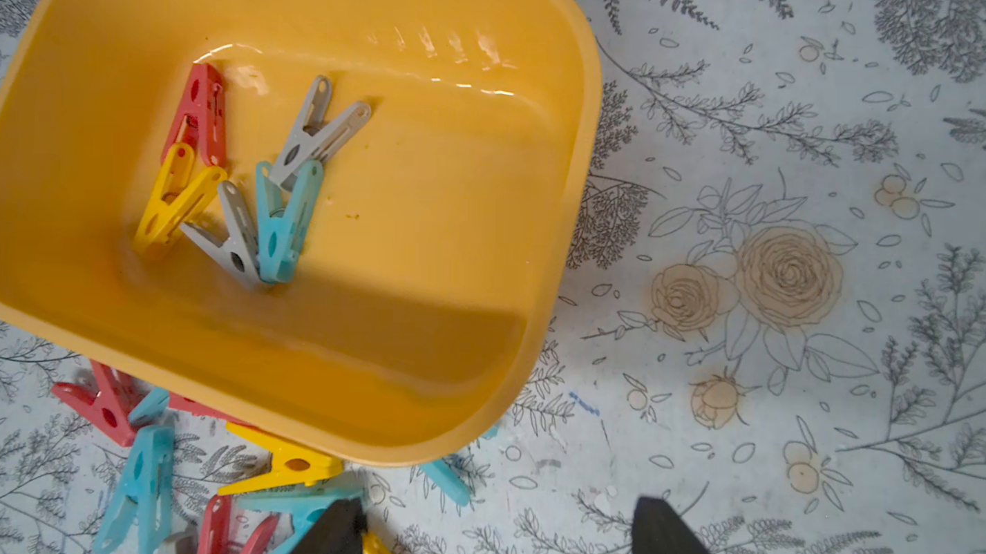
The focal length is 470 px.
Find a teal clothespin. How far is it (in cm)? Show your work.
Pixel: (141, 497)
Opposite edges: (117, 484), (171, 506)
Span in the image = sqrt((171 - 117)^2 + (506 - 484)^2) = 58 px
True span: about 2.6 cm
Distance = focal length * true span / span in the image = 470 * 2.6 / 58 = 21.1 cm
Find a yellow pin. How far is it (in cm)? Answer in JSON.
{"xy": [303, 465], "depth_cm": 20.3}
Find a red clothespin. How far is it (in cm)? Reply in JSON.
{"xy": [197, 126], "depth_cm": 24.7}
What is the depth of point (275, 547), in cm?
20.7
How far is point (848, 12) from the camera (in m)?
0.204
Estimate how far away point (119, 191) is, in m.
0.241
